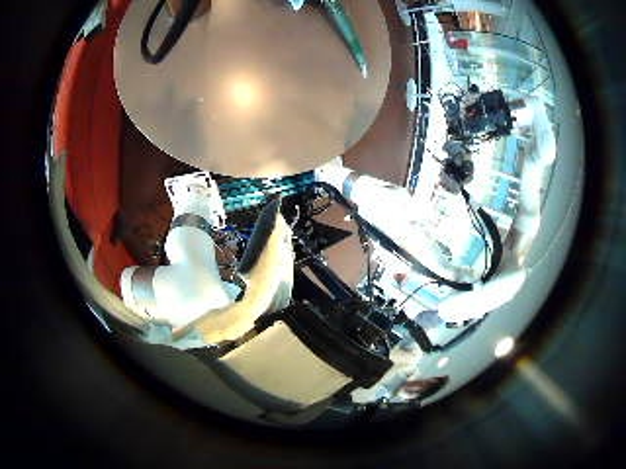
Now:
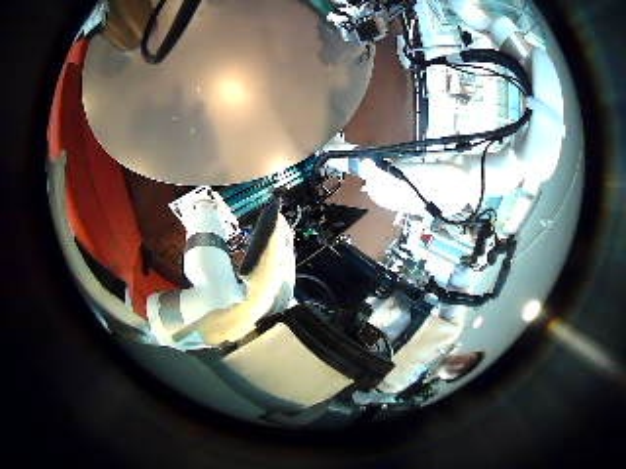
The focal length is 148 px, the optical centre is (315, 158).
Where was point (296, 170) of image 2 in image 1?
[292, 181]
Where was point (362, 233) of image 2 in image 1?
[340, 258]
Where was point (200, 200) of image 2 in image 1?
[196, 184]
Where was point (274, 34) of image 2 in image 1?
[307, 55]
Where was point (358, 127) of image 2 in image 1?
[355, 157]
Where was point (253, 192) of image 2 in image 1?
[247, 191]
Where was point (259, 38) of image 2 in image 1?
[293, 54]
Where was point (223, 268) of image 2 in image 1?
[207, 253]
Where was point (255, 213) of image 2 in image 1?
[244, 213]
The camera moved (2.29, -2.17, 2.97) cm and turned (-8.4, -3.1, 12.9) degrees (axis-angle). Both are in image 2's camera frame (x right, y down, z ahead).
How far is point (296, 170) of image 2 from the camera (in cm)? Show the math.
In image 1: (292, 181)
Lens distortion: small
With the camera's turn undone = (292, 181) rotated by (8.4, 3.1, -12.9) degrees = (304, 163)
Parallax in x = 304 - 296 = 8 px, too small to triangulate
Estimated depth ≈ 47.3 cm
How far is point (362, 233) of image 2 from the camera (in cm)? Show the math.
In image 1: (340, 258)
Lens distortion: too large to triangulate
Estimated depth ≈ 229.6 cm
